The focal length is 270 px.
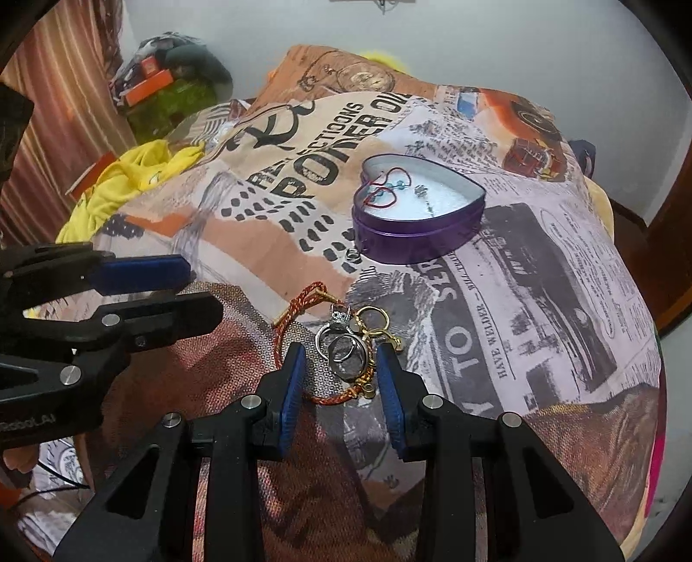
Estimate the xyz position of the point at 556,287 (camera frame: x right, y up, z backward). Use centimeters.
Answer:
(15.7, -0.1, -14.4)

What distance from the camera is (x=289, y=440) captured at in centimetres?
7.3

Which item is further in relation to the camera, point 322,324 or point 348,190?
point 348,190

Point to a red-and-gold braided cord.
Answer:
[299, 307]

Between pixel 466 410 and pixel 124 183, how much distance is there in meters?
0.661

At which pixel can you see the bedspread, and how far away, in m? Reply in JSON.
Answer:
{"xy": [541, 277], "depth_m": 0.151}

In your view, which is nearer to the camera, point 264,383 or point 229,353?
point 264,383

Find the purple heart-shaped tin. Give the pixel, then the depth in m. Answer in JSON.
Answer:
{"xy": [415, 242], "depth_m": 0.158}

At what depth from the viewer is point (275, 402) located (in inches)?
3.13

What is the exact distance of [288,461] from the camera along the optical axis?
96 millimetres

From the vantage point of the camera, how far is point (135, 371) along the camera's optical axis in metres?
0.110

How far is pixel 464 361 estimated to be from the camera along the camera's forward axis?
125 mm

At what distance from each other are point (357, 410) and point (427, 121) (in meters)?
0.311

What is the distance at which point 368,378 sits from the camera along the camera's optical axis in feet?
0.407

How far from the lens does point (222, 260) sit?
0.147 meters

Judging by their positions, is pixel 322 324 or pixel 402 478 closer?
pixel 402 478

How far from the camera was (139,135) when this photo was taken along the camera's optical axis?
1.130 m

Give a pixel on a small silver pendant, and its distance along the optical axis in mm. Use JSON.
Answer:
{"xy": [422, 190], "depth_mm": 186}

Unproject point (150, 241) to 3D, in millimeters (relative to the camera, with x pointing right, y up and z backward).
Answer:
(-131, 31, -152)

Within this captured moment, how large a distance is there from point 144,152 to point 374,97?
1.754 feet

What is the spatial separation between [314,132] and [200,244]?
0.215 metres
